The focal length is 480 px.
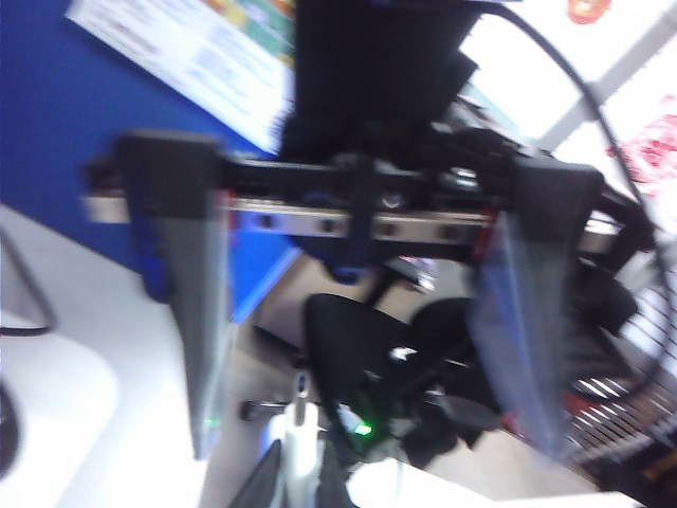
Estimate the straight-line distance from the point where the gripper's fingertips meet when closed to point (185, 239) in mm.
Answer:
62

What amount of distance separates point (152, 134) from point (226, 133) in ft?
1.32

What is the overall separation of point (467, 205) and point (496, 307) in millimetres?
42

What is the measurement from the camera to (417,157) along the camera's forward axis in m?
0.17

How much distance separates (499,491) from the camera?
2194mm

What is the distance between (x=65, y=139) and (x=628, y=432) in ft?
9.93

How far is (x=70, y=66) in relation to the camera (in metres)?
0.48

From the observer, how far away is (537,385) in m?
0.10

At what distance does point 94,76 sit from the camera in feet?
1.60

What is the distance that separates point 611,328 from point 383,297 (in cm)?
124.6

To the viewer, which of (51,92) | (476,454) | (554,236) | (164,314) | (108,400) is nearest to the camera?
(554,236)

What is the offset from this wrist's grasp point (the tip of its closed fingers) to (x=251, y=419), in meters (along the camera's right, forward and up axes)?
(-0.296, 1.430, -0.482)

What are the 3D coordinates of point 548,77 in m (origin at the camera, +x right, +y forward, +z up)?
(0.707, 1.701, 0.626)

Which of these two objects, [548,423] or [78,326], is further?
[78,326]

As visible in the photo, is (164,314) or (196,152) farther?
(164,314)

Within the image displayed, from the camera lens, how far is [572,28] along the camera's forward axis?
5.300 feet

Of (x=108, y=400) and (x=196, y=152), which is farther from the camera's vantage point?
(x=108, y=400)

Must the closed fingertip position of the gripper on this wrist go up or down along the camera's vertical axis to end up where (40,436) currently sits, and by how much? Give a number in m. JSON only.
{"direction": "down", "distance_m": 0.099}

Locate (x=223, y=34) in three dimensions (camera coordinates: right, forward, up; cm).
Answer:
(-12.0, 46.8, 21.4)

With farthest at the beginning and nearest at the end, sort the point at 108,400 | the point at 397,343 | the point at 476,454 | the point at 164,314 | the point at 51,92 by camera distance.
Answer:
the point at 476,454 → the point at 397,343 → the point at 164,314 → the point at 51,92 → the point at 108,400

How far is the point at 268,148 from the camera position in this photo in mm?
531

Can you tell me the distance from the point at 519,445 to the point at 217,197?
9.597 feet

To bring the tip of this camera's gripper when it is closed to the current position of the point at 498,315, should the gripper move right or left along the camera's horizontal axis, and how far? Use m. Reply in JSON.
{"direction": "right", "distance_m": 0.051}

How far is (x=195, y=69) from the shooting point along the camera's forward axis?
1.585 ft

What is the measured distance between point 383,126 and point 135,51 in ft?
1.35

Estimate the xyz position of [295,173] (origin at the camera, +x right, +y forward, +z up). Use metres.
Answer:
(-0.017, 0.158, 0.027)

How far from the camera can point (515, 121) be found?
70.06 inches
